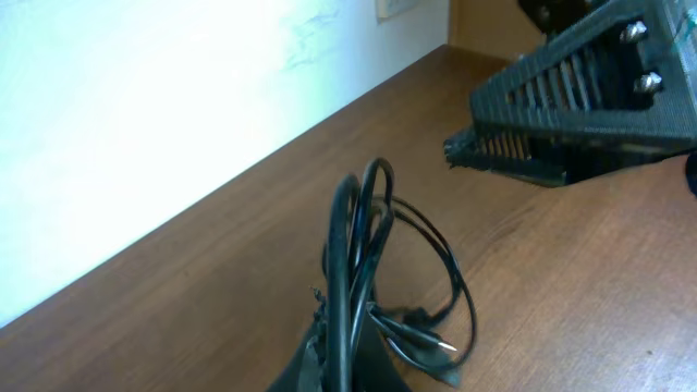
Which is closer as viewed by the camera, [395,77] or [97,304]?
[97,304]

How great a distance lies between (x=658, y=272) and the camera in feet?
1.335

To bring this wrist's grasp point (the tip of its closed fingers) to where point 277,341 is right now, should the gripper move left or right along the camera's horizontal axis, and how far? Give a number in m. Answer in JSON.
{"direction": "left", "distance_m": 0.083}

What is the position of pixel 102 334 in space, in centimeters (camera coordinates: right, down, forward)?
(-31.7, 17.8, 45.0)

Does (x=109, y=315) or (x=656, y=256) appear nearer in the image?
(x=656, y=256)

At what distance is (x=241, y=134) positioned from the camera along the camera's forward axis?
0.604m

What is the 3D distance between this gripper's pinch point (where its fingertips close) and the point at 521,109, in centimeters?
11.7

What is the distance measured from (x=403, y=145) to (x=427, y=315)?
319 mm

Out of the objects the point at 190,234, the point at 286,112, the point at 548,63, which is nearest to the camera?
the point at 548,63

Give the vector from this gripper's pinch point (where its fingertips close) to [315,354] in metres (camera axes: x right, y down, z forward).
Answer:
(-0.005, -0.004, -0.029)

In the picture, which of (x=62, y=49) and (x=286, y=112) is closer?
(x=62, y=49)

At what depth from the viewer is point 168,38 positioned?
463 millimetres

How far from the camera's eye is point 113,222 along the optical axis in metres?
0.520

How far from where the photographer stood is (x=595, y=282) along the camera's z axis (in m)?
0.410

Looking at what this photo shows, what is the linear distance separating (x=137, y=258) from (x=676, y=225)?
74.4 centimetres

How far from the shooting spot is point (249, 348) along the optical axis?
411 mm

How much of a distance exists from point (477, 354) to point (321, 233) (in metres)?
0.254

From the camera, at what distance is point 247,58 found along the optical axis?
550mm

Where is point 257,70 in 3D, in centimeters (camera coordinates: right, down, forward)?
(-14.8, -20.5, 57.2)

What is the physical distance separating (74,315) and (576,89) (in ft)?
1.994

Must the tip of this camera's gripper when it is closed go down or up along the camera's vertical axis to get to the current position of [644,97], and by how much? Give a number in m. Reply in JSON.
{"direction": "up", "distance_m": 0.071}

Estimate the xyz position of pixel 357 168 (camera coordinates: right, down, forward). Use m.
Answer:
(0.015, -0.049, 0.606)

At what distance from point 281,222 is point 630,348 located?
0.447m

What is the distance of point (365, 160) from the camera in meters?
0.616

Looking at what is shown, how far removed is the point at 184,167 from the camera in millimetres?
560

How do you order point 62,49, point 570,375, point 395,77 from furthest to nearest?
point 395,77
point 62,49
point 570,375

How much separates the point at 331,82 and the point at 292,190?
0.243 metres
